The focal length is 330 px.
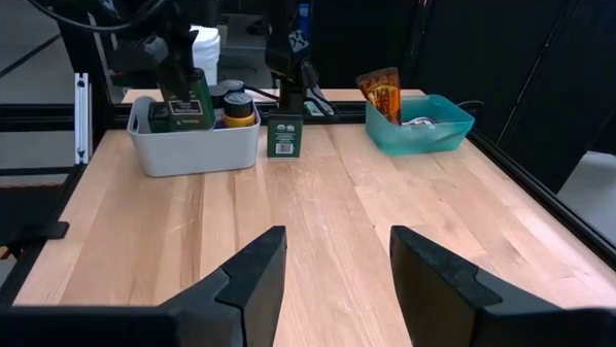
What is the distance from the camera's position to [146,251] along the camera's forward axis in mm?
400

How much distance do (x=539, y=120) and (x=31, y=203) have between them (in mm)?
2396

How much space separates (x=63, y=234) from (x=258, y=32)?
117.34 inches

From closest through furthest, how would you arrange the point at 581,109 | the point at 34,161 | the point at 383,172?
the point at 383,172, the point at 581,109, the point at 34,161

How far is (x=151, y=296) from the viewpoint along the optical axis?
1.160ft

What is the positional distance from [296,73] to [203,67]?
5.121 feet

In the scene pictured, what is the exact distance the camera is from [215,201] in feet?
1.59

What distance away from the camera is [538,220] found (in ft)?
1.67

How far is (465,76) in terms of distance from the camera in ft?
4.57

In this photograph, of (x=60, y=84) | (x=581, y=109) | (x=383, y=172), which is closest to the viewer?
(x=383, y=172)

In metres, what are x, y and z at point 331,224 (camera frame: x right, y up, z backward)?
(0.032, -0.072, -0.466)

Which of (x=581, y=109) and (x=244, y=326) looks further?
(x=581, y=109)

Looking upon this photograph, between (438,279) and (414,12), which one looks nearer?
(438,279)

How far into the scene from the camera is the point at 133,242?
41.0 cm

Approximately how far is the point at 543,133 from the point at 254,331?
1908 mm

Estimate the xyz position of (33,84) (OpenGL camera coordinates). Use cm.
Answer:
(-214.6, 69.1, -257.0)

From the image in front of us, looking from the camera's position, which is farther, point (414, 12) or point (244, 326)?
point (414, 12)

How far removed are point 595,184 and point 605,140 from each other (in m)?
0.39

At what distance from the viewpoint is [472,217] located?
1.653 ft

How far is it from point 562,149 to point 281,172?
1.73 metres

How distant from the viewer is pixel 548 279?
419mm

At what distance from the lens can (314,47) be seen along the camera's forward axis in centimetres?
149.3

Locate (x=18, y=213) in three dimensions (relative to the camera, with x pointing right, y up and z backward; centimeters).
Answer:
(-130.6, -18.1, -147.0)
